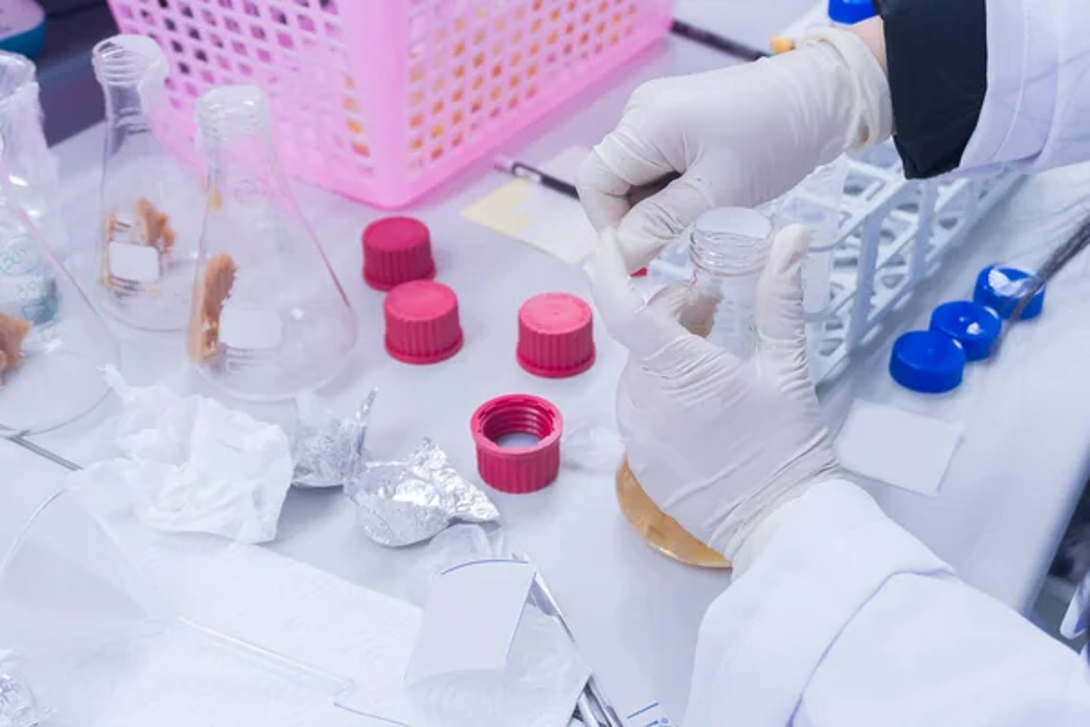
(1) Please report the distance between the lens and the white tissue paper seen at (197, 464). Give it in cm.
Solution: 86.1 cm
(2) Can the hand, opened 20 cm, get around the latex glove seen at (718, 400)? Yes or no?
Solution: yes
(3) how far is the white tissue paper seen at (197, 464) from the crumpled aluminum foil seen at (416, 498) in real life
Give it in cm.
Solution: 11.0 cm
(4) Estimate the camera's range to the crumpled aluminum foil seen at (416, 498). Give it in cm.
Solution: 85.0 cm
